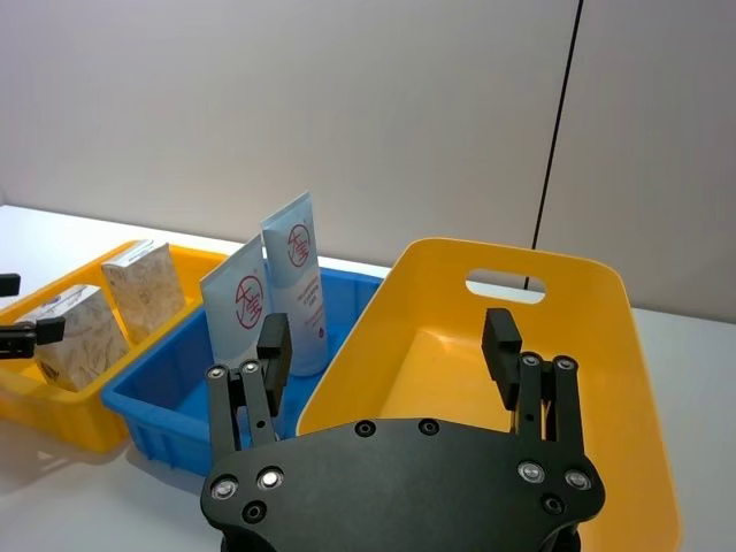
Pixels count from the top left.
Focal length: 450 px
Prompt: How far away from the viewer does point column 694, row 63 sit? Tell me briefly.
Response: Somewhere near 451 mm.

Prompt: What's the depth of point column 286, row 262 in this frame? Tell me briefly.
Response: 383 mm from the camera.

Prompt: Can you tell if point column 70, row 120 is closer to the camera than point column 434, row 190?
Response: No

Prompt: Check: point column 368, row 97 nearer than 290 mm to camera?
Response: No

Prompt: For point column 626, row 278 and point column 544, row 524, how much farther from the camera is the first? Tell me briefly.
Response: Point column 626, row 278 is 481 mm farther back.

